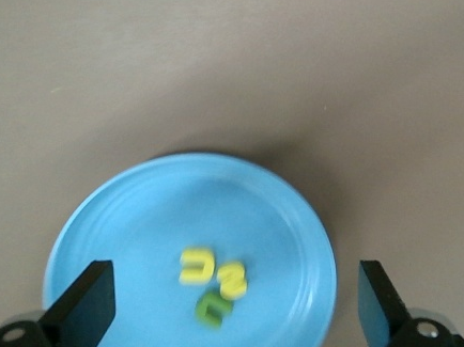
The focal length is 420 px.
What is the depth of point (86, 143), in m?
0.285
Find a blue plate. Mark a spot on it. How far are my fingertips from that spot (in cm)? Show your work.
Where the fingertips would meet: at (238, 269), depth ≈ 16.4 cm
Blue plate: at (169, 204), depth ≈ 29.1 cm
Ahead = object depth - fingertip depth = 29.1 - 16.4 = 12.7 cm
Right of the fingertips ≈ -5.6 cm
Down from the fingertips ≈ 0.2 cm
Distance = sqrt(ahead^2 + right^2 + down^2) = sqrt(12.7^2 + (-5.6)^2 + 0.2^2) = 13.9 cm
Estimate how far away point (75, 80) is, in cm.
27.9
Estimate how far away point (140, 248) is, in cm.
29.4
